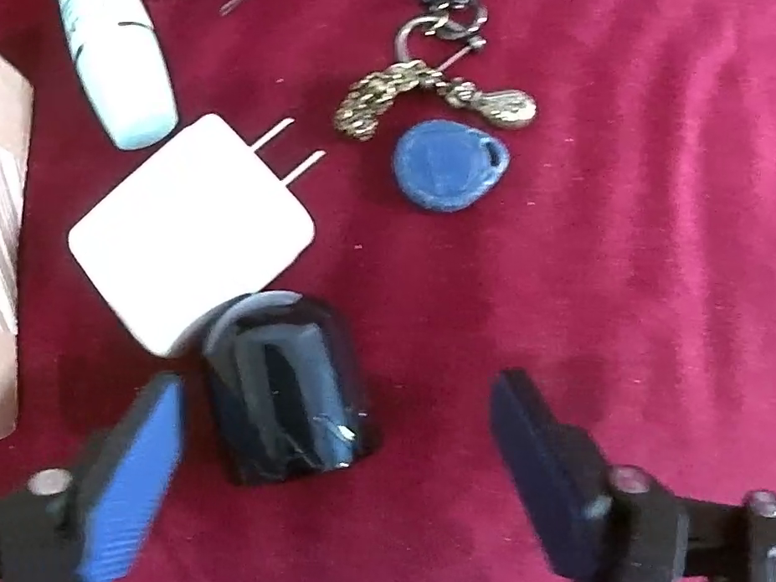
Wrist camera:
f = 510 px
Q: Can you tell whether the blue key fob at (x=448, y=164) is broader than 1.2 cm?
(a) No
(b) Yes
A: (b)
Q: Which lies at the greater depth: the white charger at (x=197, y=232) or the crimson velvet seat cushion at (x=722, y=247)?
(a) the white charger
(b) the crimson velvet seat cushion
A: (b)
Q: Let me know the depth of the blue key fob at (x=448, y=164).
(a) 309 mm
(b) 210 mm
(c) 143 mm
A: (c)
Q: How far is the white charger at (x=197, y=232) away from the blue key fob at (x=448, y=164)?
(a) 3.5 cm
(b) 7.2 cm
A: (b)
